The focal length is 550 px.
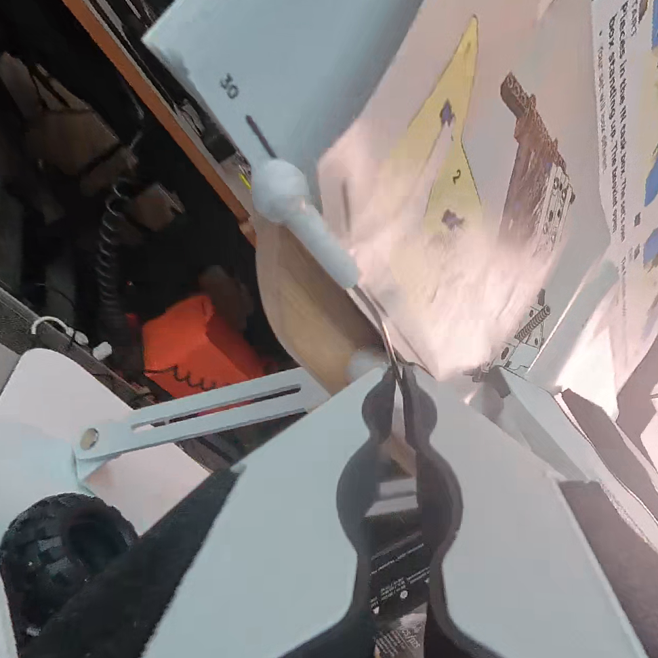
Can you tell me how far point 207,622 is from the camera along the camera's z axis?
67mm

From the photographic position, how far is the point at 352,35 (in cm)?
12.6

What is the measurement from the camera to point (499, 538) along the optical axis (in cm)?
7.6

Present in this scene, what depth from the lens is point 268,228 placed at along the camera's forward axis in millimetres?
135

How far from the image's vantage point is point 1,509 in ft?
0.725

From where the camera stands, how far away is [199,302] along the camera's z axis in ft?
6.907

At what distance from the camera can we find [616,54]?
0.650 ft

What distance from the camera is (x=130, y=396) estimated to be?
1.800 metres

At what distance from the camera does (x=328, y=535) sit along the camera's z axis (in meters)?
0.080
